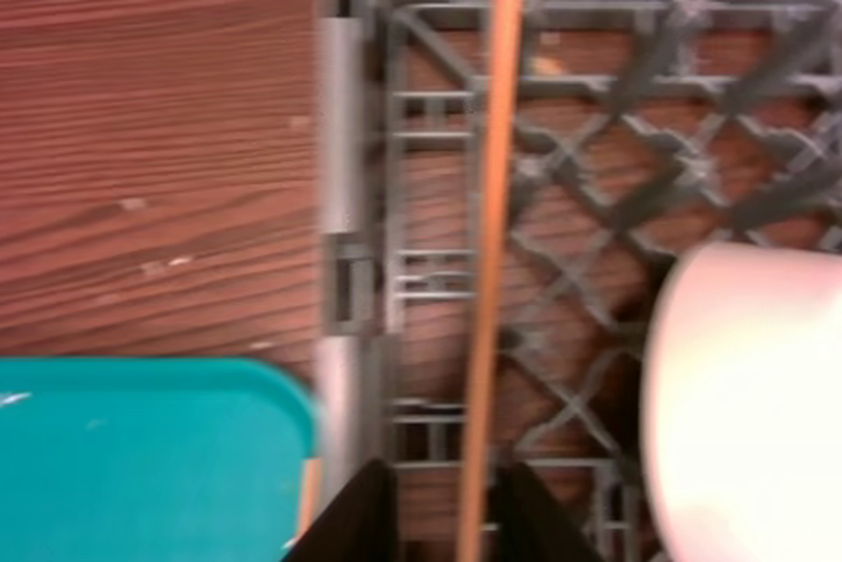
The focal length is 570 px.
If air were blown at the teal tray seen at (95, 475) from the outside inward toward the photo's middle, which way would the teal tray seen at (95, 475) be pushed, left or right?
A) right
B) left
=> A
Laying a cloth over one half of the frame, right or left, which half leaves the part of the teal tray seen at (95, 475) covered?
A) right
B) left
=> B
